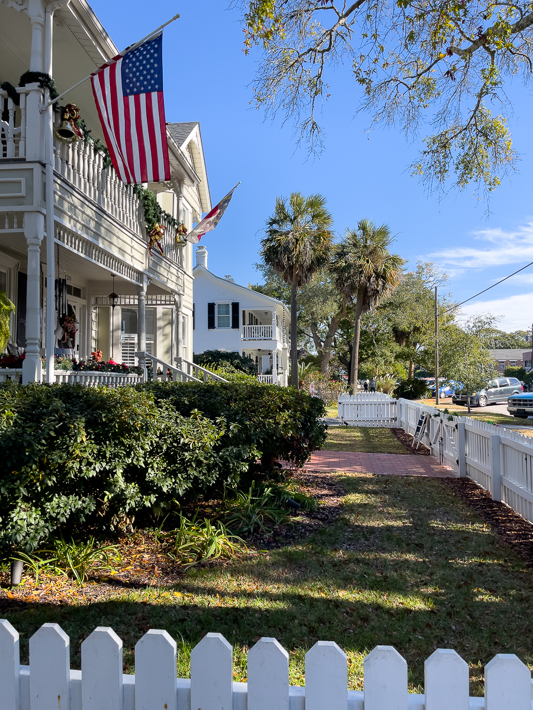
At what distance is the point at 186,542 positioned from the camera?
5.02 metres

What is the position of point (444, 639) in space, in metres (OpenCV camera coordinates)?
(1.21, 1.94, 3.47)

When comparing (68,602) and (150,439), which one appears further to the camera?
(150,439)

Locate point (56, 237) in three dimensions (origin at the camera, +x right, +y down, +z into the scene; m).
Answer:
(-3.35, -1.88, 8.15)

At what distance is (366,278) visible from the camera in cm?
2956

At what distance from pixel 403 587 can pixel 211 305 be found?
99.4ft

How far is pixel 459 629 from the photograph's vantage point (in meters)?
3.61

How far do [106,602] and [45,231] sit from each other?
19.1 feet

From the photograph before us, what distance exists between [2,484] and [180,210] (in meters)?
12.5

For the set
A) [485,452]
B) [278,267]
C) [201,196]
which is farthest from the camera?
[278,267]

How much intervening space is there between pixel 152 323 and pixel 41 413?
11.8 metres

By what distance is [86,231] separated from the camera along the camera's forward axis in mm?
8938

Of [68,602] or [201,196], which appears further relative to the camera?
[201,196]

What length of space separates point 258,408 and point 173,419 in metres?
1.38

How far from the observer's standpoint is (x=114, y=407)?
4742mm

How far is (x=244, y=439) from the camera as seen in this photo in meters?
6.01

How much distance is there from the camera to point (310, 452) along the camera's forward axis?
24.0 ft

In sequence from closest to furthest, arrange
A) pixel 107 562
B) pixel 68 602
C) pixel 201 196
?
1. pixel 68 602
2. pixel 107 562
3. pixel 201 196

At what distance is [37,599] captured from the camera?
13.0 ft

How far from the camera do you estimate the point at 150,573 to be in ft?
14.7

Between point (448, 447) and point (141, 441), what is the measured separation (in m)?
7.54

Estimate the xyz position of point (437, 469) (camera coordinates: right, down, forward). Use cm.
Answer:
(340, 227, 1013)

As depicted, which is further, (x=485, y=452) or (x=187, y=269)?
(x=187, y=269)
